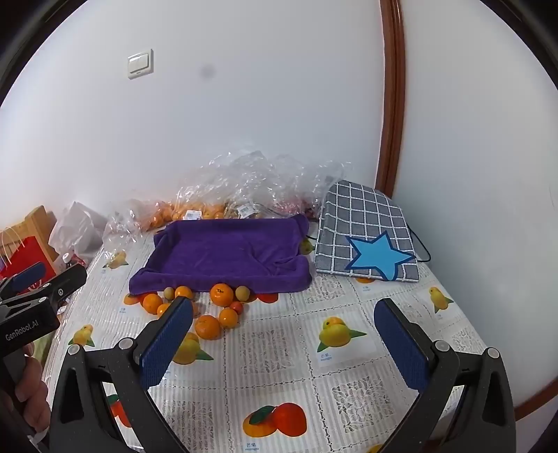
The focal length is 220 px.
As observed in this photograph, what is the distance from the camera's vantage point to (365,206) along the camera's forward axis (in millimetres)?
557

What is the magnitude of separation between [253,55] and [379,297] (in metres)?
0.710

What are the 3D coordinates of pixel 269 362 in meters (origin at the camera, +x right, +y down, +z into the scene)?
(-0.020, 0.185, 0.280)

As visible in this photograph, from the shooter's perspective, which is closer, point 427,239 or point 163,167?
point 427,239

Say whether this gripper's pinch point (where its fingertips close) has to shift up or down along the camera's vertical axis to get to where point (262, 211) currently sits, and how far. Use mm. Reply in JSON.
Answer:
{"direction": "up", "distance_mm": 107}

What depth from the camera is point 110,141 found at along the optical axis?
497mm

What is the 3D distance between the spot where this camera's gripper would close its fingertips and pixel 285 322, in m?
0.239

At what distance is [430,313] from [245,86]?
0.735 metres

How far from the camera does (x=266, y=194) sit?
1.974 feet

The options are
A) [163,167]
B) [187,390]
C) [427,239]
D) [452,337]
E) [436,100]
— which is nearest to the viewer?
[187,390]

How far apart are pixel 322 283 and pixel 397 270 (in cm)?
16.5

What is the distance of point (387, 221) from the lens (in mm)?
525

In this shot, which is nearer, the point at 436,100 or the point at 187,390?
the point at 187,390

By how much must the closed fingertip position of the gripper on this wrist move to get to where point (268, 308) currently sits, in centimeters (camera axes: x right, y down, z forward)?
(-2.6, 9.0, 24.0)

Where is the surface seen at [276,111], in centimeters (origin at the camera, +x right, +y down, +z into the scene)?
(-1.9, -37.9, 57.0)

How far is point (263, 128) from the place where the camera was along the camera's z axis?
59.5cm

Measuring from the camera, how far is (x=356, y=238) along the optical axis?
496 mm

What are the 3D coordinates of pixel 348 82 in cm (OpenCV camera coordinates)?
(21.1, -49.8, 53.6)

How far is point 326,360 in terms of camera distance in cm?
28.0

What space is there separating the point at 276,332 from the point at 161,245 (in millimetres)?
340

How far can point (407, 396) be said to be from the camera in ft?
0.686

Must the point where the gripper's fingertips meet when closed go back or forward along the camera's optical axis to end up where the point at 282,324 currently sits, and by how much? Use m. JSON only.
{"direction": "forward", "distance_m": 0.209}

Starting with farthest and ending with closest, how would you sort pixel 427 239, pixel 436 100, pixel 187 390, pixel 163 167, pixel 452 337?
pixel 163 167
pixel 427 239
pixel 436 100
pixel 452 337
pixel 187 390

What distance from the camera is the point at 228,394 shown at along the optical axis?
0.766 ft

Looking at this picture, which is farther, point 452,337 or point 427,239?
point 427,239

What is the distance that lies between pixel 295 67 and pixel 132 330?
777 millimetres

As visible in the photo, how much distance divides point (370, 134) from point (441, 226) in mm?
391
